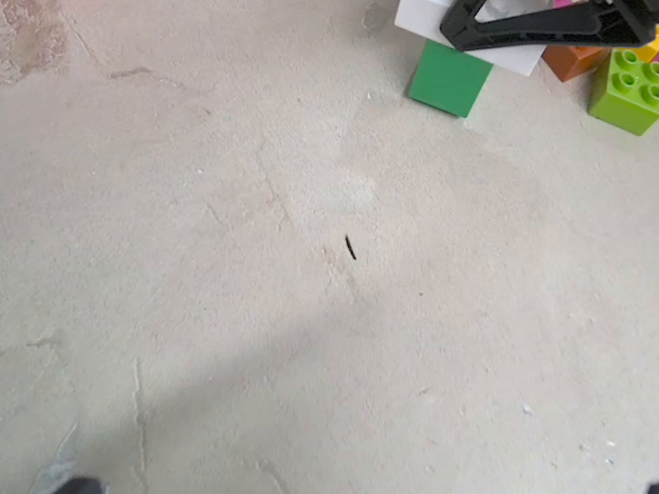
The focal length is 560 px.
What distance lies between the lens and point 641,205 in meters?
0.267

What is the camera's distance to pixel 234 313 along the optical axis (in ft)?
0.747

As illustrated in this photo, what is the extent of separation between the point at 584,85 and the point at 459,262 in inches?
5.22

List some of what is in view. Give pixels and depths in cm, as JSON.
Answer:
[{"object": "lime square plastic brick", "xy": [627, 91], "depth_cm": 27.0}, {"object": "green square plastic brick", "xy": [449, 81], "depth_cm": 25.7}]

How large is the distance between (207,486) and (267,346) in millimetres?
48

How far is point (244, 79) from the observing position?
10.63 inches

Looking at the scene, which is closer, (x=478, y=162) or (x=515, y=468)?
(x=515, y=468)

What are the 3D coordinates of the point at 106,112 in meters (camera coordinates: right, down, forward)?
(-0.098, -0.058, 0.257)

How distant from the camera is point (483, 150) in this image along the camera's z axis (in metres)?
0.268

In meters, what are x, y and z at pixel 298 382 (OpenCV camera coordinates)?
(-0.011, 0.047, 0.220)

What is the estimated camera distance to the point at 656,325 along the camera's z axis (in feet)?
0.797

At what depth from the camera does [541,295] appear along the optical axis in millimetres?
243

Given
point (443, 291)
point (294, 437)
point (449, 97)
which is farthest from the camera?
point (449, 97)

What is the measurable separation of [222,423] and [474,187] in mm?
145

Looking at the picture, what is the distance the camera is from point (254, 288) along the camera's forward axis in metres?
0.232

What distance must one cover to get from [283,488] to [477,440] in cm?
7.4

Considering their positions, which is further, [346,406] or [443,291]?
[443,291]

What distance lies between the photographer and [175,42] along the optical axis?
274mm
